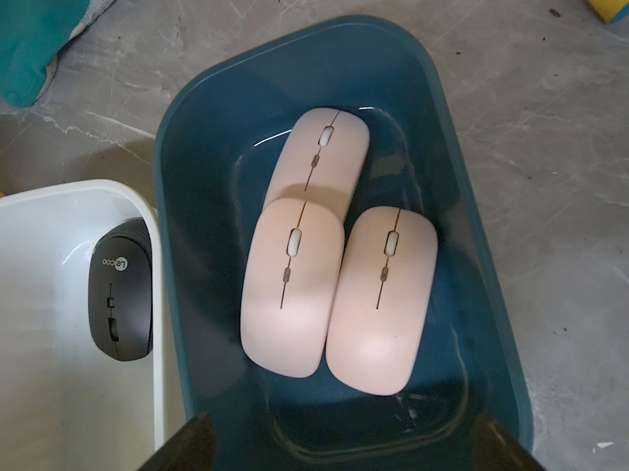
Question: What's the camera's distance to the spot at (261, 225)? (Unit: cm) Tell me briefly.
Answer: 19.6 cm, roughly.

Question: camera to the spot at (382, 211) distance pls
(Unit: cm) Tell me briefly.
Answer: I'd say 20.2 cm.

Question: What distance is the spot at (627, 315) from the camera at? (Unit: cm) Tell me briefly.
Answer: The depth is 17.5 cm.

Question: how about the spot at (168, 21), is it farther than 12 cm from the camera
Answer yes or no.
Answer: Yes

Question: Please tell me the depth of the spot at (275, 362) as seen from the camera. (Unit: cm) Tell me briefly.
Answer: The depth is 20.2 cm.

Question: i need the depth for the spot at (579, 227)
(Unit: cm) Tell me briefly.
Answer: Roughly 18.9 cm from the viewpoint.

